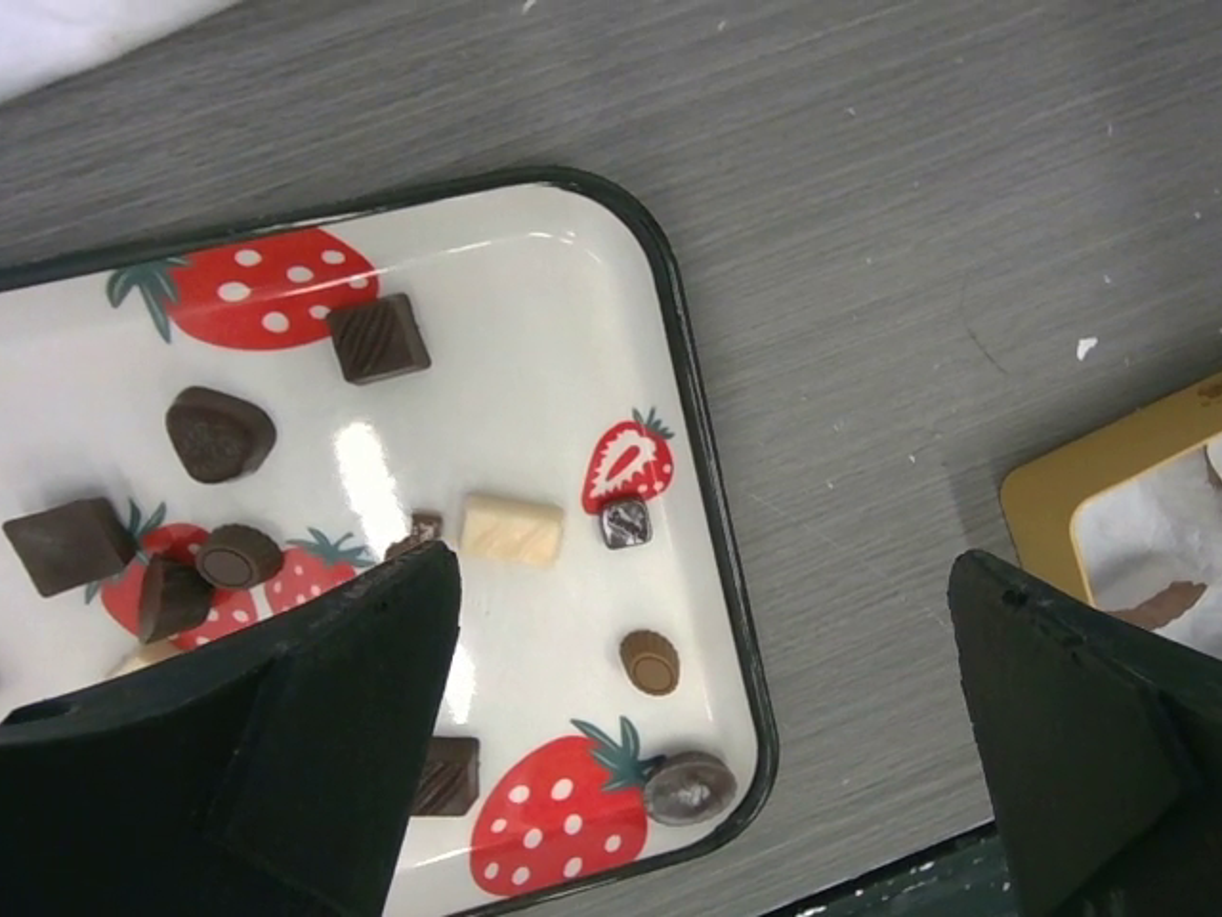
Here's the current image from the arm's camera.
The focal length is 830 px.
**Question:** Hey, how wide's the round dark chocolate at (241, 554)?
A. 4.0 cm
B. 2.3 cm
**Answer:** B

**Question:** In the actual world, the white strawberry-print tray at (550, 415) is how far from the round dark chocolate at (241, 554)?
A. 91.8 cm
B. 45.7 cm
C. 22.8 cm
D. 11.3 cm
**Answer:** D

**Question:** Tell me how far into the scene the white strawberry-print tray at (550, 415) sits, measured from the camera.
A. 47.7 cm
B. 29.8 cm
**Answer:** B

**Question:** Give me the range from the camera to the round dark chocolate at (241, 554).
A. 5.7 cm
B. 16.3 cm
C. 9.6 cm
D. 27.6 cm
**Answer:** D

